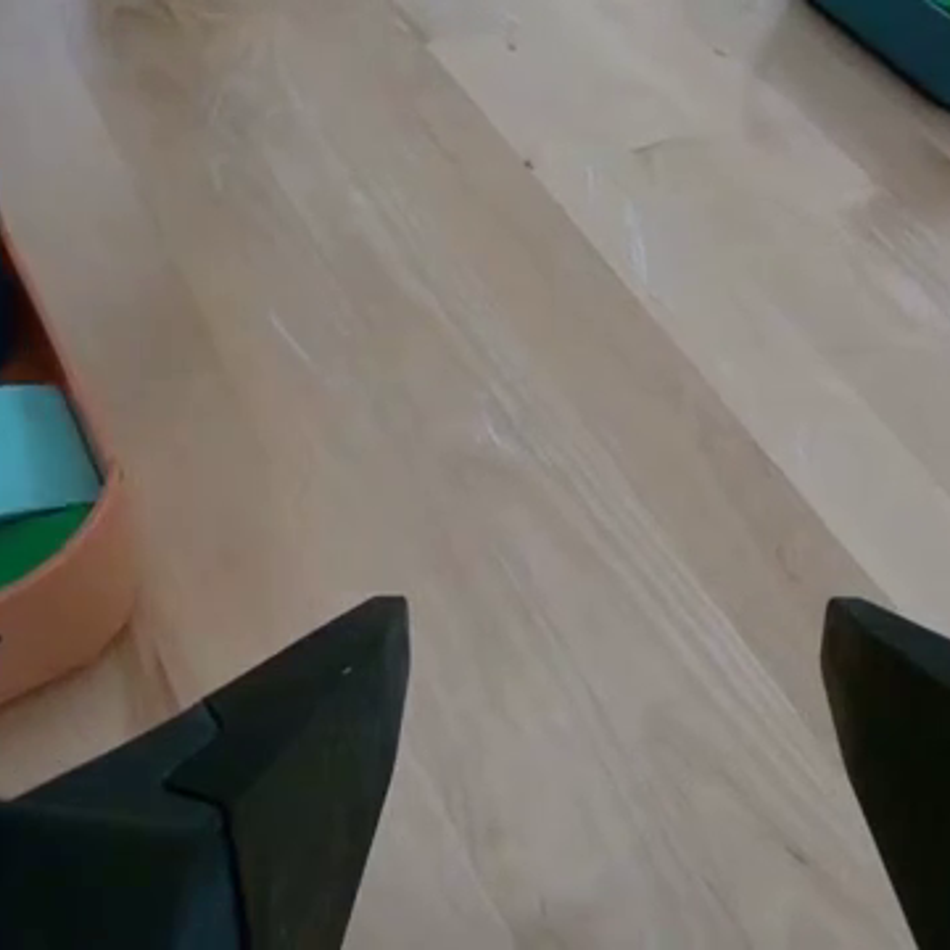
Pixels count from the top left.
Q1. what's the forward distance to the blue block at pixel <17, 471> from the fingertips along the tool axis
1. 151 millimeters 2. 97 millimeters
A1. 2

Q2. Identify whether the blue block at pixel <17, 471> is left or right of the gripper in the image.
1. right 2. left
A2. 2

